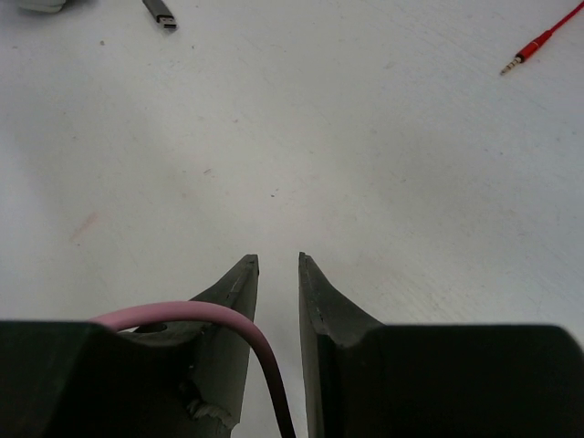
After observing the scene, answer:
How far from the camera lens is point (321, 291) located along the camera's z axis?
10.2cm

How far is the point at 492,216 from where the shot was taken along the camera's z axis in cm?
20.4

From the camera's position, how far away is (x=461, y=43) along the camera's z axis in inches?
9.58

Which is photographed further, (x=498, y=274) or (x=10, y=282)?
(x=10, y=282)

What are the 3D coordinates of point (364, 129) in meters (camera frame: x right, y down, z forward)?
(0.049, -0.065, 0.242)

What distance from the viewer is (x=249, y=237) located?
0.240m

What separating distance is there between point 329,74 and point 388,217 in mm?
120

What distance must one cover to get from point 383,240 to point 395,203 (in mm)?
25

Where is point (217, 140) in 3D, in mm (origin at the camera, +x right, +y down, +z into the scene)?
(-57, -64, 272)

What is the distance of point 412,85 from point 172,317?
0.229 metres

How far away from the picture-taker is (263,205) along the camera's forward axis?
244mm

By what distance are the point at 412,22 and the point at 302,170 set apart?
138 mm

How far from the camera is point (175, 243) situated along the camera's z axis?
253mm

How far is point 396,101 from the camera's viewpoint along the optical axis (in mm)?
242

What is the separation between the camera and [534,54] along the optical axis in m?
0.226

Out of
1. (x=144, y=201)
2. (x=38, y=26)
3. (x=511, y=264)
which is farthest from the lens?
(x=38, y=26)

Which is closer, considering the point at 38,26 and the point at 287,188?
the point at 287,188
